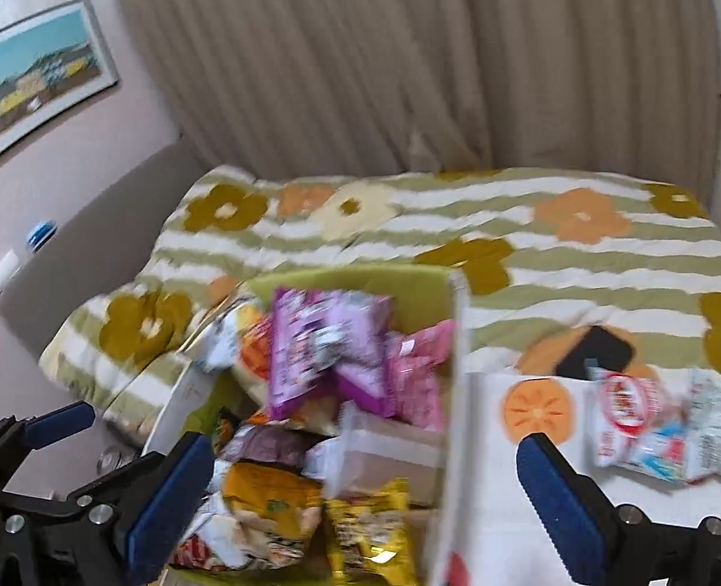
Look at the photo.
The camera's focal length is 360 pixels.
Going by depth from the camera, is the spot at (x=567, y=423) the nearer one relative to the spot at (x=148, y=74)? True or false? true
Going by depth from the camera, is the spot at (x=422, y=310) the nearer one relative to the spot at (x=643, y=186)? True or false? true
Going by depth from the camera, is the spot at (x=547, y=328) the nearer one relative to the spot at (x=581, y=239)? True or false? true
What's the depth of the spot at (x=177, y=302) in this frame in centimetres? Around 92.6 cm.
